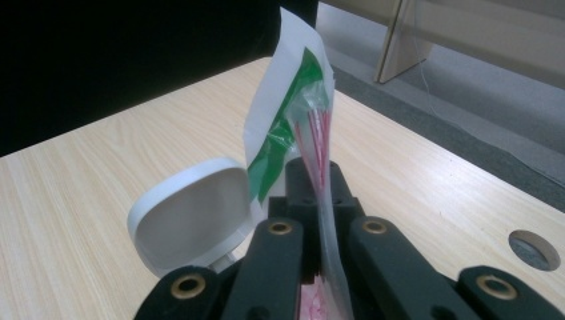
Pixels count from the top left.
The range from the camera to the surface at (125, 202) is 35.4 cm.
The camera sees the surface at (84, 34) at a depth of 60.5 cm.
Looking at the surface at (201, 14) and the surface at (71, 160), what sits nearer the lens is the surface at (71, 160).
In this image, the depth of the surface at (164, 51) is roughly 77.4 cm.
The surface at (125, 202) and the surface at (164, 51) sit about 55.6 cm from each other.
